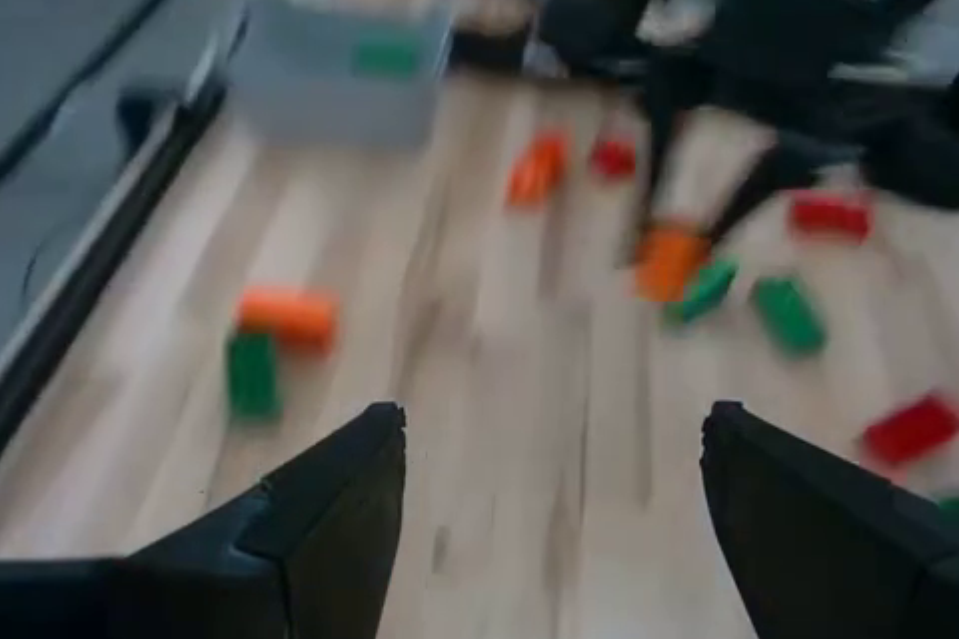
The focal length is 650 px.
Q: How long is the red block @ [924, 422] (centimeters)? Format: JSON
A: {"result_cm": 6.5}
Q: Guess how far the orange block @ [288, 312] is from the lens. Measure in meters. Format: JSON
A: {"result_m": 0.438}
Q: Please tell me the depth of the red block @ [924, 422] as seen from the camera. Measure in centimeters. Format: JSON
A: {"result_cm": 42.7}
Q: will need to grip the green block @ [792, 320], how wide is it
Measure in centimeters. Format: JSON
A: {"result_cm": 3.8}
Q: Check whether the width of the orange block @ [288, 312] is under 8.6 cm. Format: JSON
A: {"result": true}
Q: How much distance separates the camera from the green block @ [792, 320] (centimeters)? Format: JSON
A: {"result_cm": 48.5}
